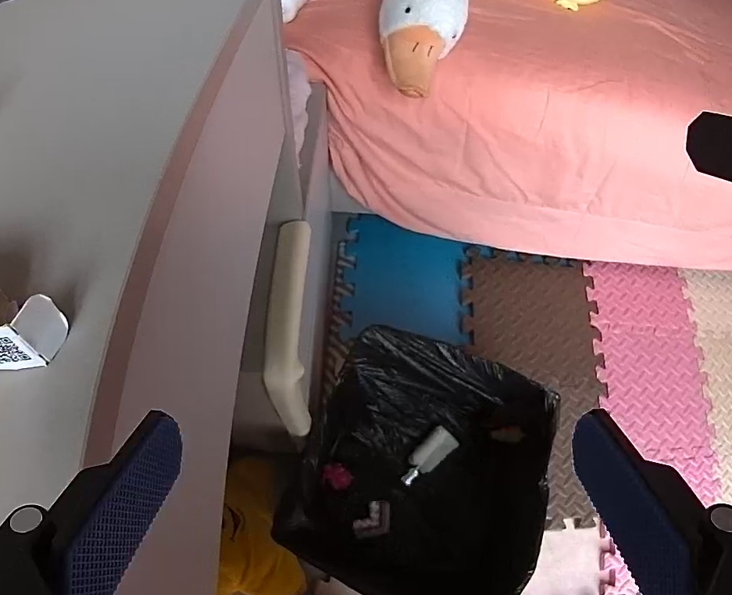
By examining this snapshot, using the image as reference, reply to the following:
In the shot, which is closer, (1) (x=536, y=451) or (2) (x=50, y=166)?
(2) (x=50, y=166)

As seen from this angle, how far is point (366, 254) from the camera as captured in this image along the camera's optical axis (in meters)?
1.043

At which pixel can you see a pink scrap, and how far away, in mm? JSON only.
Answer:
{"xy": [337, 477], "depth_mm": 761}

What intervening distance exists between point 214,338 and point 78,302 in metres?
0.113

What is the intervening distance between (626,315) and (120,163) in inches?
41.64

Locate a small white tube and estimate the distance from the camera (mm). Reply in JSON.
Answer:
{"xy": [430, 452], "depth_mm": 794}

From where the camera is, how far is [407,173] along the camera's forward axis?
82.5 cm

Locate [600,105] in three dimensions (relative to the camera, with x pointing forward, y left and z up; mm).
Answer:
(688, -387, 317)

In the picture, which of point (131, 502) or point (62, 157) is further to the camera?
point (62, 157)

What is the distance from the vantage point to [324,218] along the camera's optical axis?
81.1 centimetres

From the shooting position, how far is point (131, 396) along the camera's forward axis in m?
0.148

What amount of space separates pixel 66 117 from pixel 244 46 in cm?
11.0

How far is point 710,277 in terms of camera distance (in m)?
1.032

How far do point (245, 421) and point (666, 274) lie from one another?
1.019m

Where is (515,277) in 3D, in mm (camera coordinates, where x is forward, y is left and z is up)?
(1018, -325, 44)

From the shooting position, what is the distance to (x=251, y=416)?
592 mm

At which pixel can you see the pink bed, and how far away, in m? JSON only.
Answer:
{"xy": [573, 108], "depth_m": 0.691}

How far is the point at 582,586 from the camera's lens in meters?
0.708

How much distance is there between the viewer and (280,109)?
1.283 ft

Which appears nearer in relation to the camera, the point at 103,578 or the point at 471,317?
the point at 103,578
